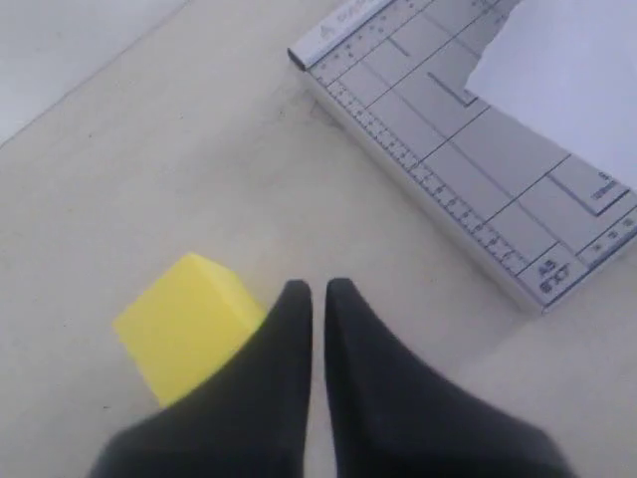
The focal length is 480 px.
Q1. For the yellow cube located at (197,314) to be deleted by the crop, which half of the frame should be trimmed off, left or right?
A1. left

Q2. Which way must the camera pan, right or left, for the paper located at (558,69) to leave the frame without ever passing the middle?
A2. left

